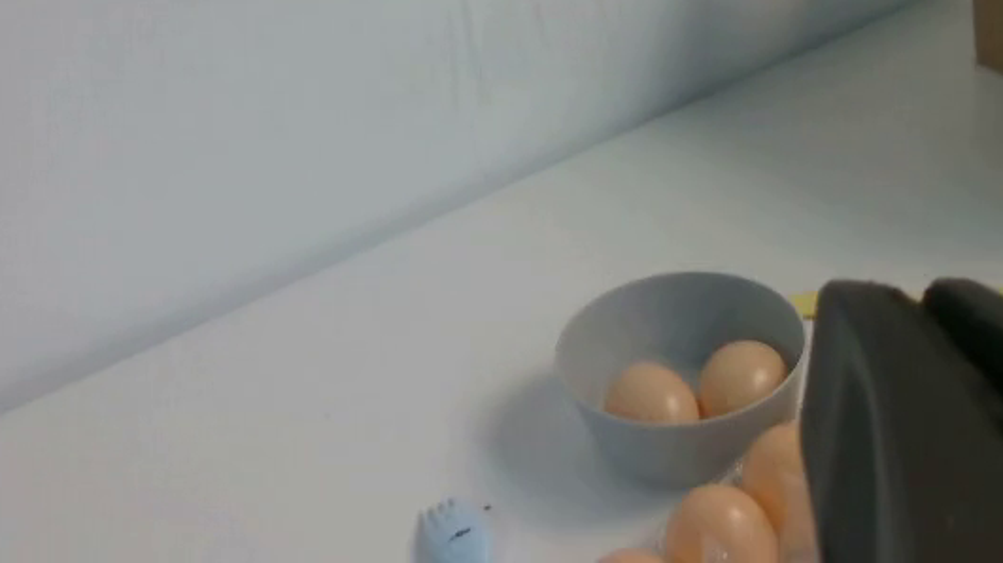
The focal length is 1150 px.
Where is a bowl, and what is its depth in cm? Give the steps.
Location: (622, 327)
Edges: (585, 427), (796, 313)
Size in pixels = √((796 - 585)² + (427 - 313)²) = 240 px
Actual size ≈ 11.5 cm
Distance = focal length · actual size / size in pixels = 1150 · 11.5 / 240 = 55.1 cm
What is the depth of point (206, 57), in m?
0.681
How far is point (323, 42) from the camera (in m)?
0.718
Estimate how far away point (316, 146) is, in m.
0.742
